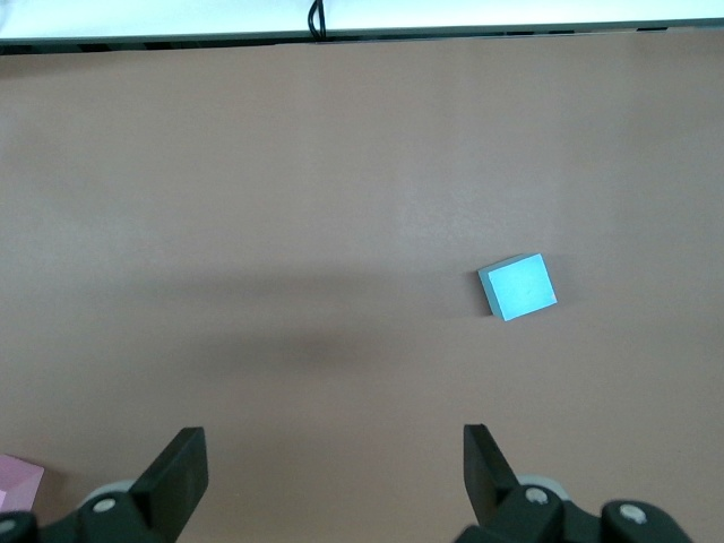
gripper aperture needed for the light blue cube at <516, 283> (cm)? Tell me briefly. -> I'd say 6.8 cm.
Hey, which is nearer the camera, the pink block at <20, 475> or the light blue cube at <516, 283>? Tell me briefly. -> Going with the light blue cube.
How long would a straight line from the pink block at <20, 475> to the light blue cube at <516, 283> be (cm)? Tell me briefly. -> Just about 66.3 cm.
